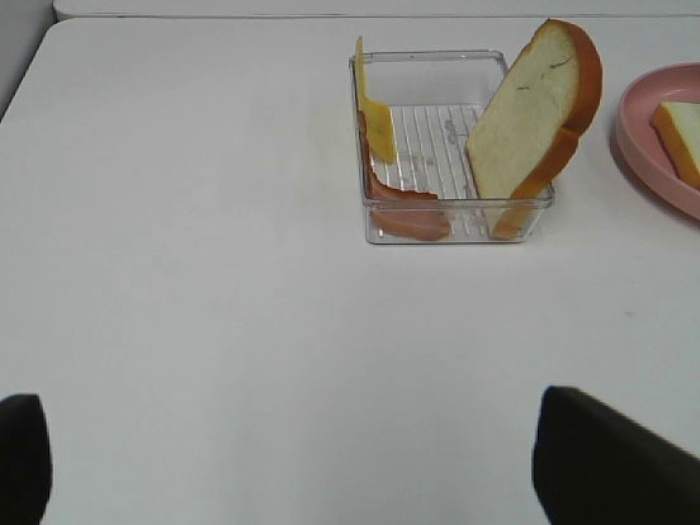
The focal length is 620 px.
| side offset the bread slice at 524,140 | right 16.8cm |
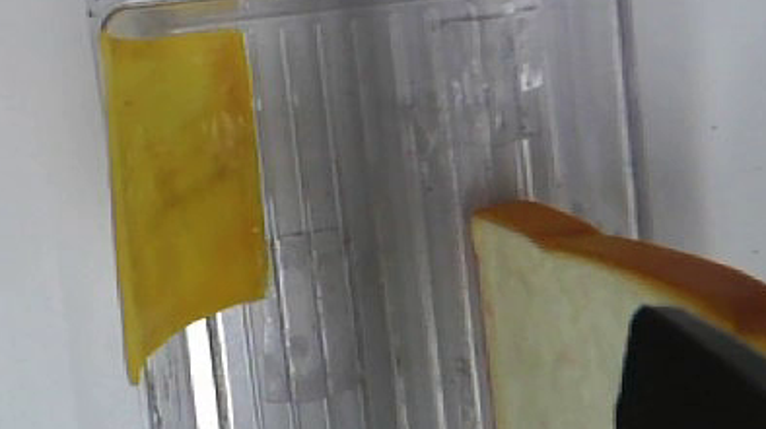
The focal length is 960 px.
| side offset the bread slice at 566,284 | right 8.1cm |
